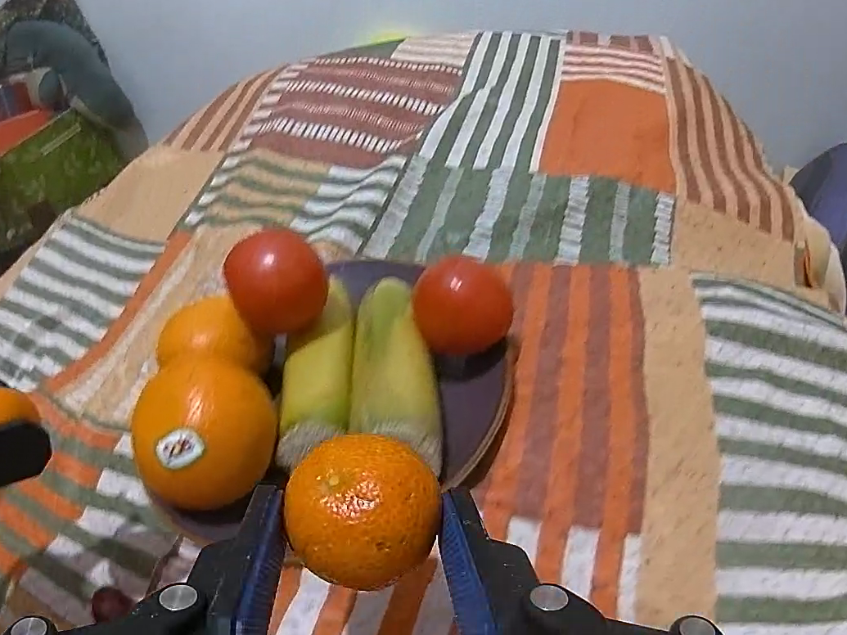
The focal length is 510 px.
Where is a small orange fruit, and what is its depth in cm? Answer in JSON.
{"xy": [361, 508], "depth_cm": 10.0}
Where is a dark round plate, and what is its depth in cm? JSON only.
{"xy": [475, 386], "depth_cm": 21.9}
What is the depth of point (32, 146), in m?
1.139
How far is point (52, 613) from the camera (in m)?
0.189
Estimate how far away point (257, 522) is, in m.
0.097
